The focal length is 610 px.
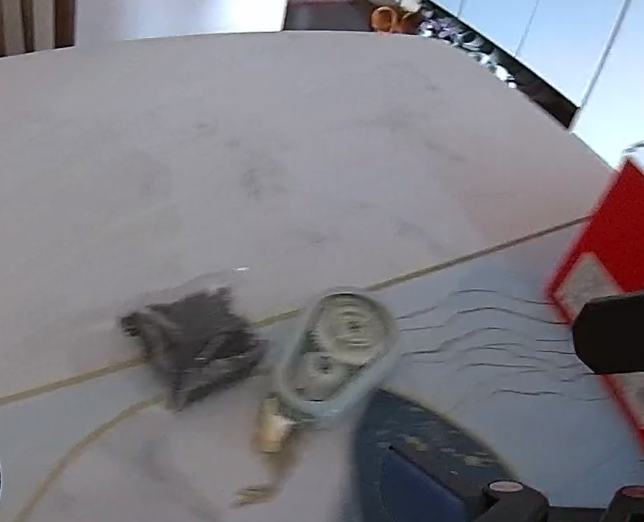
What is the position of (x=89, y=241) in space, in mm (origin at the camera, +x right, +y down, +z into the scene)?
(-117, -11, 295)

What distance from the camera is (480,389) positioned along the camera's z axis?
11.61 inches

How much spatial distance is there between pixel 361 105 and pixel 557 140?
193 mm

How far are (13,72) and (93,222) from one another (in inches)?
6.86

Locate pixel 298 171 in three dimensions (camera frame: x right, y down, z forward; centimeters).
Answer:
(-1.4, -5.5, 37.8)

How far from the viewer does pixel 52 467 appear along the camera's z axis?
0.686ft

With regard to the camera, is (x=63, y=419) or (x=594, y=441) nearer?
(x=63, y=419)

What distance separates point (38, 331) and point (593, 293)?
295 millimetres

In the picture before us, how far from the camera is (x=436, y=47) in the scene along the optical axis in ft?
1.918

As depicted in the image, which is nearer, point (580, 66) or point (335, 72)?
point (335, 72)

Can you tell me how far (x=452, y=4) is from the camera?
2328 mm

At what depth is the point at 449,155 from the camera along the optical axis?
440 mm

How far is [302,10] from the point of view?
249.5 cm

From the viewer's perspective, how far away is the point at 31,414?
0.728 ft

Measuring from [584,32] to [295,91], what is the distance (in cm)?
185.2

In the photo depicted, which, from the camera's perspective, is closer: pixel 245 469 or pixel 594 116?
pixel 245 469

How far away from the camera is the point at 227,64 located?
0.453 metres
